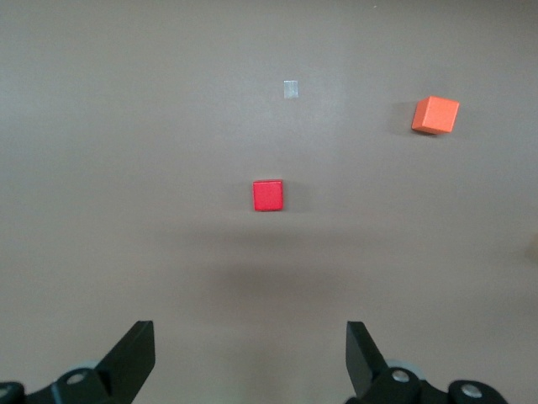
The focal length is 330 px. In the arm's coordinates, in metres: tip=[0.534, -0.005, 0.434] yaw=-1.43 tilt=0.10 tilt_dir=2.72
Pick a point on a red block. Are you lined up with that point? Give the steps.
Red block: pixel (267, 194)
Spot straight below the gripper: (277, 203)
Gap right in the image ≈ -0.016 m
Gap up in the image ≈ 0.016 m
Image right, in the arm's axes = (cos(yaw), sin(yaw)) = (cos(-1.43), sin(-1.43)) = (0.140, -0.990)
Image up, in the arm's axes = (-sin(yaw), cos(yaw)) = (0.990, 0.140)
Move = gap right · image right + gap up · image up = -0.016 · (0.140, -0.990) + 0.016 · (0.990, 0.140) = (0.014, 0.018) m
Goal = tip + move = (0.534, -0.005) + (0.014, 0.018) = (0.548, 0.013) m
Length of the move = √(0.014² + 0.018²) = 0.023 m
Lined up (within 0.02 m)? 0.023 ≥ 0.02, so no
